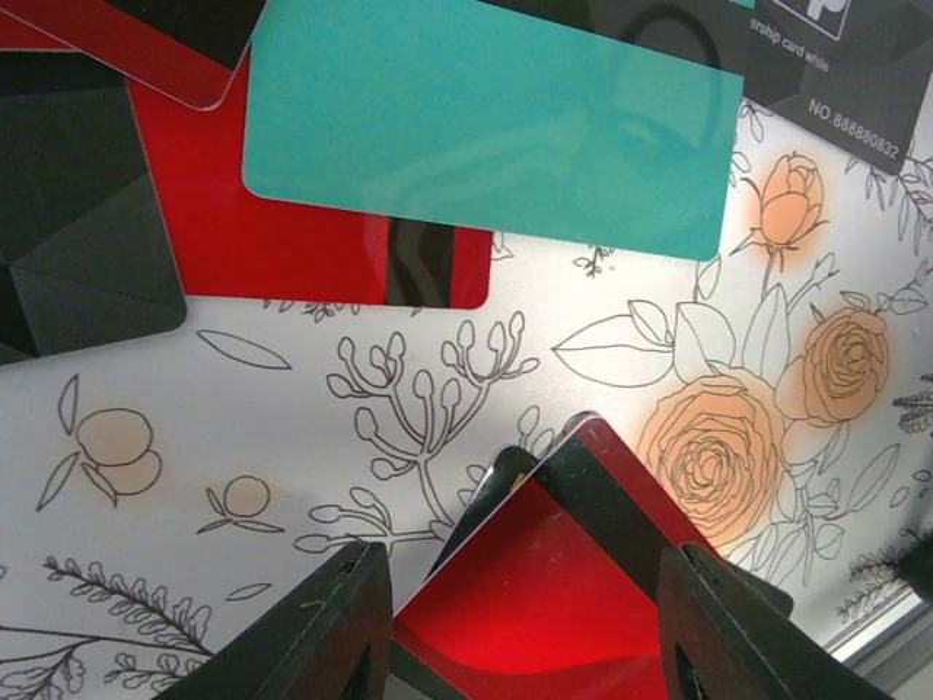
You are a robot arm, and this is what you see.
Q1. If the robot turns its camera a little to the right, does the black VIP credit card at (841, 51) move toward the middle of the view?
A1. yes

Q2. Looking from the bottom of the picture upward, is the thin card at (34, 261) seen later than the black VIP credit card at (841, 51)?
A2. no

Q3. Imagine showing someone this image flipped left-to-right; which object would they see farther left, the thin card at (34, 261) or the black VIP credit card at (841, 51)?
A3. the black VIP credit card

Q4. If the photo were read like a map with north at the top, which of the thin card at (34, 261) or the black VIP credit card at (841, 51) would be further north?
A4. the black VIP credit card

